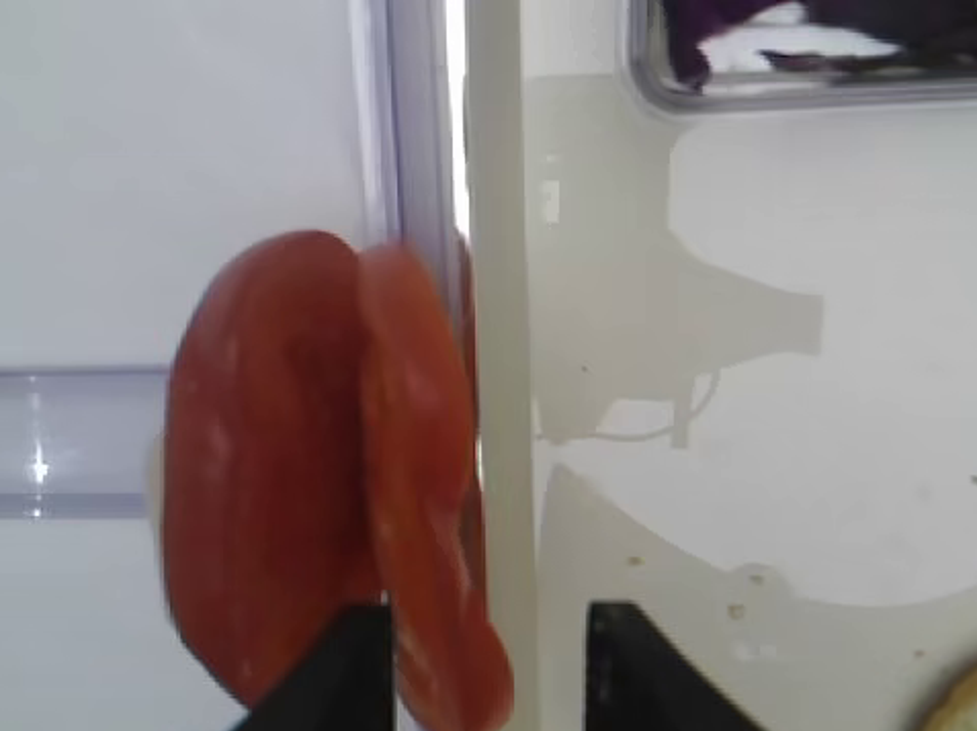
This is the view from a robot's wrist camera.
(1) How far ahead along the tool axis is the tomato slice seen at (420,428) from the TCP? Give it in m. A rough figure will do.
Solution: 0.04
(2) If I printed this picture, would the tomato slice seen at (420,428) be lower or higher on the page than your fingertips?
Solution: higher
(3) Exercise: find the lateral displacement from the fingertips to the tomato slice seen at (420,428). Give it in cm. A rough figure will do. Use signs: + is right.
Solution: -1
